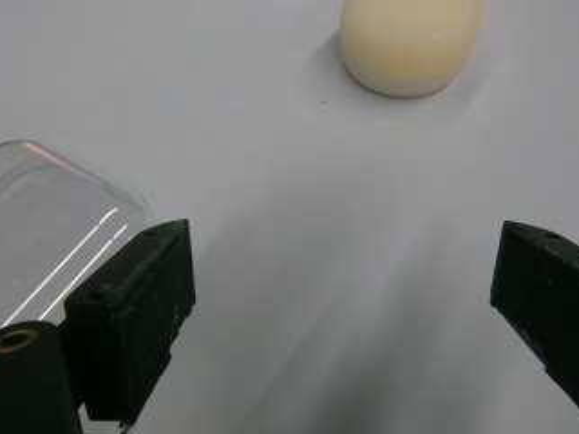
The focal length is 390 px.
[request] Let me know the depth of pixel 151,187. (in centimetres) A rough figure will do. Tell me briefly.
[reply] About 18 cm.
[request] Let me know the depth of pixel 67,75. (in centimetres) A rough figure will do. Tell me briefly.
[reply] About 23 cm.
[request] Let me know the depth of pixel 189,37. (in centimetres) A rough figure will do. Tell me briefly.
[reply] About 23 cm.
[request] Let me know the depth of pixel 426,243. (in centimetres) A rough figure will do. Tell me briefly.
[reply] About 16 cm.
